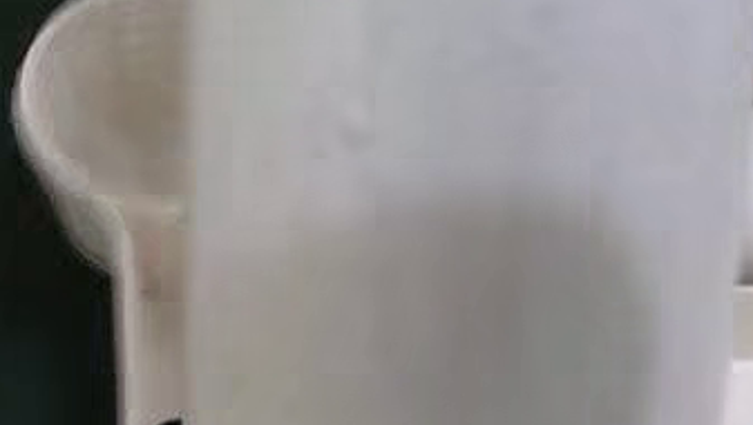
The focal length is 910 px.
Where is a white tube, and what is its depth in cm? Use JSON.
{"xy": [474, 19], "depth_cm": 5.2}
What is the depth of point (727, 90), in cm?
5.7
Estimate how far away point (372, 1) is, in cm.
5.3
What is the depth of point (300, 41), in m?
0.06
